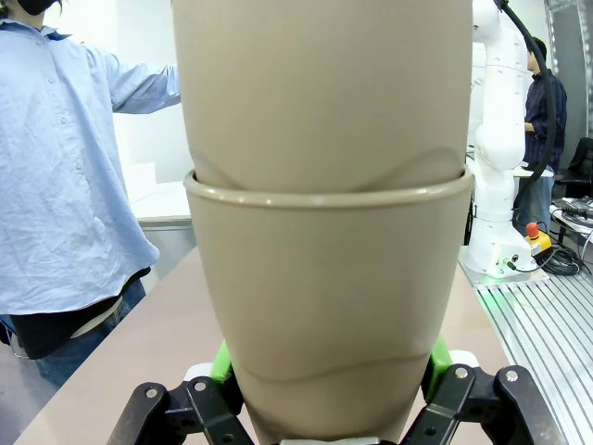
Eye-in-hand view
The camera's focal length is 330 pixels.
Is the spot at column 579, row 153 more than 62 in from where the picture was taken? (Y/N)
Y
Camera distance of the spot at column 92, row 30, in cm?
142.4 cm
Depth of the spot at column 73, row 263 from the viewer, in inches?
19.6 in
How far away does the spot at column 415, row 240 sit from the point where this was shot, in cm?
6.9 cm
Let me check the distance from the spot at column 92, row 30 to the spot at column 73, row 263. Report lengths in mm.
1795 mm
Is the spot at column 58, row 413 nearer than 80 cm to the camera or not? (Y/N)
Y
